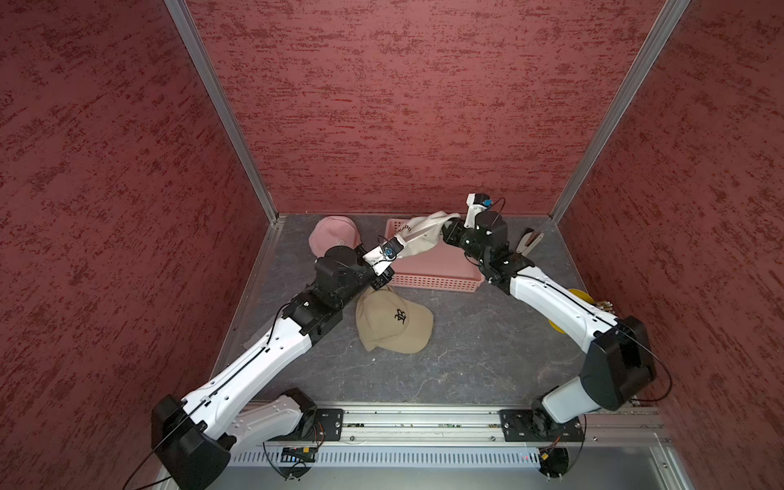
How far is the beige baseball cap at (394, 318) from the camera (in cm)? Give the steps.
Physical size: about 23.9 cm
Opposite edges: (356, 316), (433, 321)
Size in pixels = sqrt((433 - 356)^2 + (321 - 316)^2) = 77 px
Focal length: about 300 px
Distance = focal length * physical size / size in pixels = 300 * 23.9 / 77 = 93.1 cm
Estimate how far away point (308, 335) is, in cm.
49.4
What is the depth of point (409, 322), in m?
0.907
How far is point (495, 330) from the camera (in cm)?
92.7
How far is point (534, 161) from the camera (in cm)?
106.8
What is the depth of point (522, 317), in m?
0.955
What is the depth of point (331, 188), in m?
1.167
